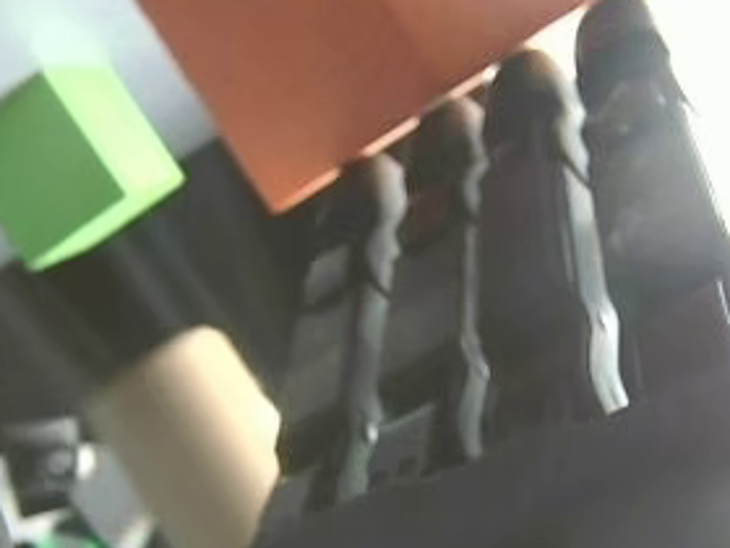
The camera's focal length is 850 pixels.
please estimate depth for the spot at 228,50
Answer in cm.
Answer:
21.5 cm
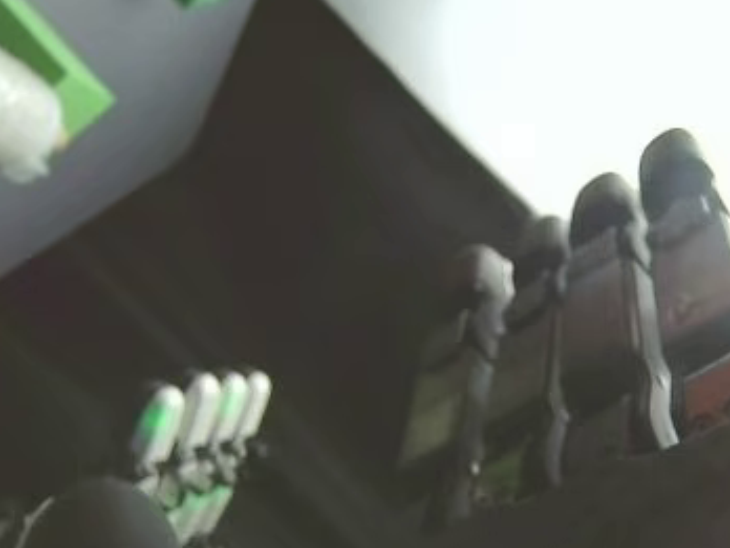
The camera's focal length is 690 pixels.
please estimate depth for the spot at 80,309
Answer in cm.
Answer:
86.2 cm
